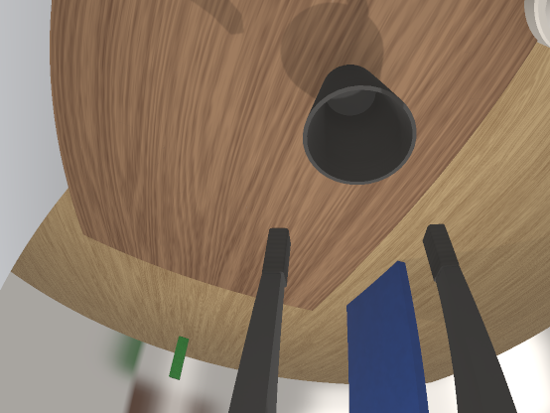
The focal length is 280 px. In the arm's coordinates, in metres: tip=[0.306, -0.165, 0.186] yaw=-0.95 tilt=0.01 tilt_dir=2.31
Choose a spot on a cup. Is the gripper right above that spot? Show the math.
Cup: pixel (357, 128)
Spot straight below the gripper: (342, 100)
Offset right in the image: about 0.013 m
Offset up in the image: about -0.019 m
Image right, in the arm's axes = (cos(yaw), sin(yaw)) = (cos(-0.95), sin(-0.95)) = (0.582, -0.813)
Image up, in the arm's axes = (-sin(yaw), cos(yaw)) = (0.813, 0.582)
Move = offset right * image right + offset up * image up = 0.013 * (0.582, -0.813) + (-0.019) * (0.813, 0.582) = (-0.008, -0.022) m
Goal = tip + move = (0.306, -0.165) + (-0.008, -0.022) = (0.298, -0.187) m
Distance to move = sqrt((-0.008)^2 + (-0.022)^2) = 0.023 m
Lined up (within 0.02 m)? 0.023 >= 0.02, so no
